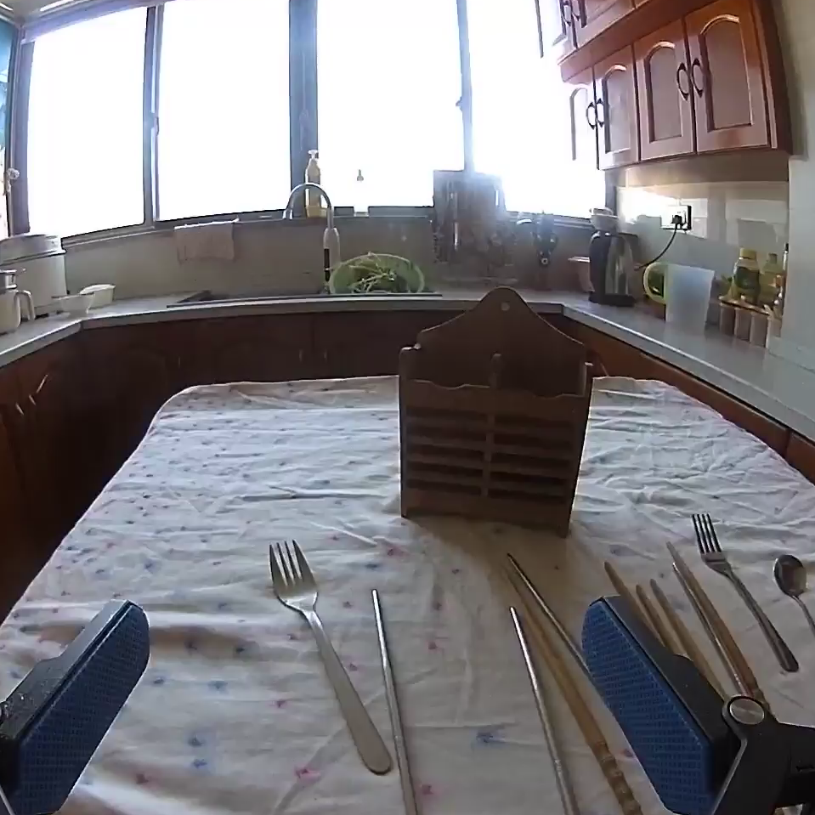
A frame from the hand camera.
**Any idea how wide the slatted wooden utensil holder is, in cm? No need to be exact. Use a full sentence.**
For the slatted wooden utensil holder, the width is 14 centimetres.

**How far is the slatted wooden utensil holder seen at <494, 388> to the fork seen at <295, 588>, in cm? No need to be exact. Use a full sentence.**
Between the slatted wooden utensil holder seen at <494, 388> and the fork seen at <295, 588>, the distance is 20 centimetres.

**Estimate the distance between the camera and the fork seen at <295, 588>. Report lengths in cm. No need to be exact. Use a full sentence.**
The z-distance from the camera to the fork seen at <295, 588> is 35 centimetres.

